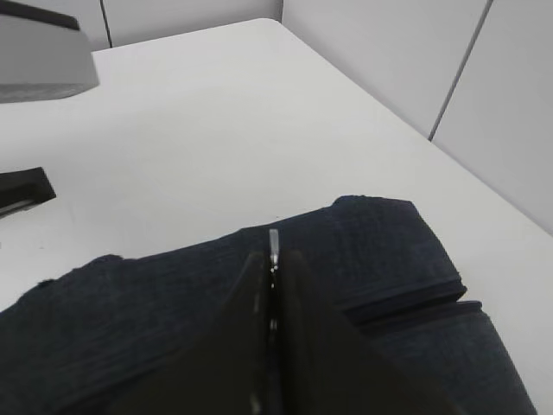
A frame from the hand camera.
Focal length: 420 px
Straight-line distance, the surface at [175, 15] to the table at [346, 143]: 0.393 meters.
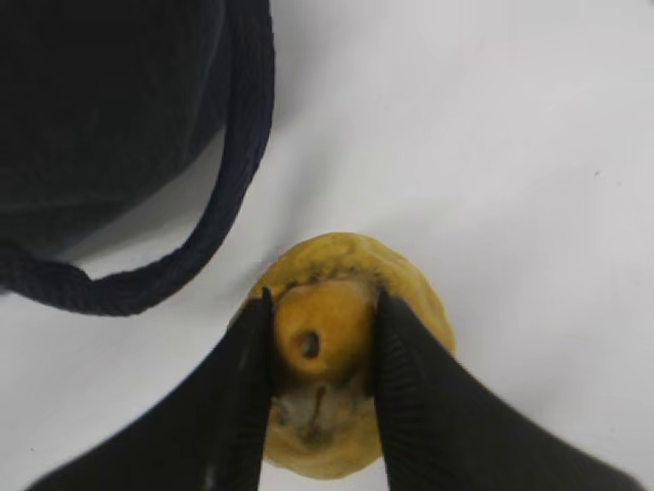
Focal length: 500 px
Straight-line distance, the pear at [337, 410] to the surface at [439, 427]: 0.042 meters.
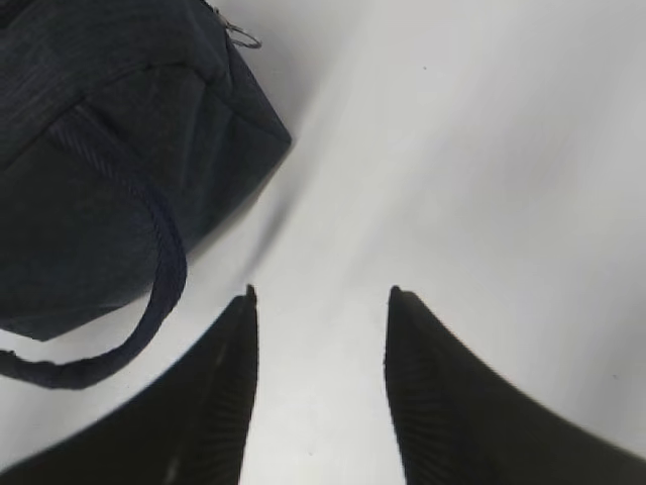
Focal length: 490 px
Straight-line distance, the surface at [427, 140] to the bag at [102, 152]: 0.212 meters.
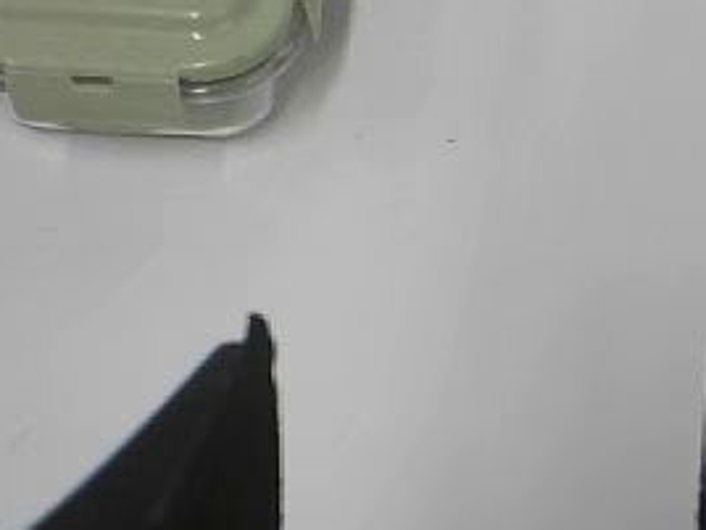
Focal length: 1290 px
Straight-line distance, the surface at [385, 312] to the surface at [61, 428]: 0.090 meters.
